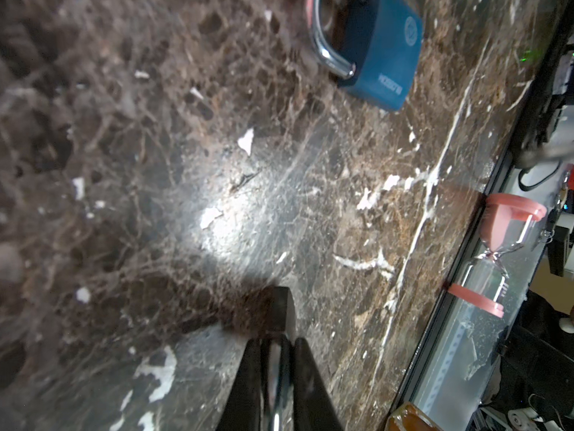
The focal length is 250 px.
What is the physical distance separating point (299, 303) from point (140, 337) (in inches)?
2.82

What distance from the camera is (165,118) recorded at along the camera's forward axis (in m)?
0.071

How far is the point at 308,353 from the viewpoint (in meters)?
0.085

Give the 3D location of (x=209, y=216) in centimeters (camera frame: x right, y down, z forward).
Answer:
(-2.7, 0.0, 8.8)

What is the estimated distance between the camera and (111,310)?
0.252 feet

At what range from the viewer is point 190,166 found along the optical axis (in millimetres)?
80

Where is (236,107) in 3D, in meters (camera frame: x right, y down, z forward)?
(-0.017, -0.034, 0.083)

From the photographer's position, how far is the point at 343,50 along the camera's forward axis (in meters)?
0.101

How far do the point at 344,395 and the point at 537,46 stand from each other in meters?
0.338

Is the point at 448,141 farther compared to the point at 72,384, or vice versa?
the point at 448,141

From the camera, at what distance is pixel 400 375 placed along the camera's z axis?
25.3cm

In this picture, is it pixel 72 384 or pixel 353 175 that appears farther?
pixel 353 175

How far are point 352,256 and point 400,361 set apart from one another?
152mm

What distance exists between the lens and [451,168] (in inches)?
7.89

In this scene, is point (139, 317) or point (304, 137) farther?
point (304, 137)

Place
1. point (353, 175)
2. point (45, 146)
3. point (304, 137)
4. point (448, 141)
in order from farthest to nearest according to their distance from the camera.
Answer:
point (448, 141), point (353, 175), point (304, 137), point (45, 146)

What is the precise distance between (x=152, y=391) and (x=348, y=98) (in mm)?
135

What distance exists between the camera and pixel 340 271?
0.146 meters

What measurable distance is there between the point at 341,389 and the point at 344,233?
11.5 cm

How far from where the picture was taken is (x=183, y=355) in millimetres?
97

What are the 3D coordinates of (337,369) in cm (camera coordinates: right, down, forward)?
(3.3, 9.5, 17.4)

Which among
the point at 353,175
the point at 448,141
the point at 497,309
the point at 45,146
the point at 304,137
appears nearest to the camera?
the point at 45,146
